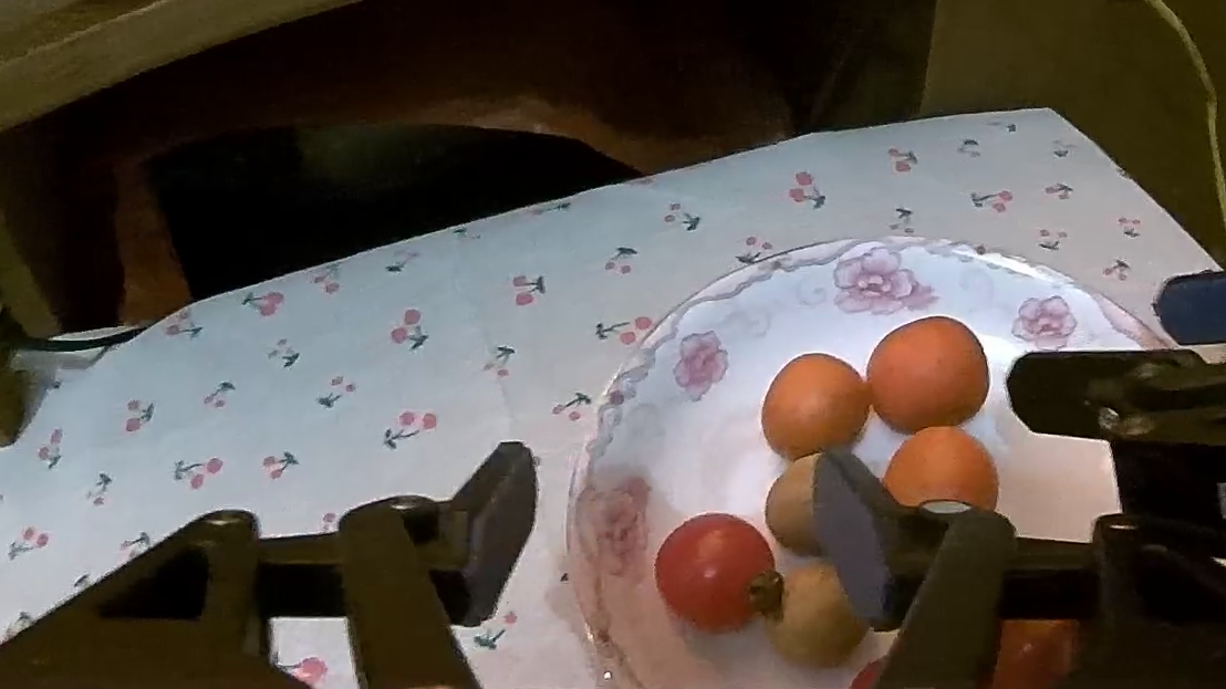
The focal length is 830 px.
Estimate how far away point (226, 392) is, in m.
0.258
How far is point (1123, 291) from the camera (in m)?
0.271
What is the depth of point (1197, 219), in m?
0.449
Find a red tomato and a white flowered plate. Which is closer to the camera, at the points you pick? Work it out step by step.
Red tomato: at (706, 565), depth ~ 17.9 cm
White flowered plate: at (675, 450), depth ~ 22.0 cm
Comparison: 17.9 < 22.0
Answer: red tomato
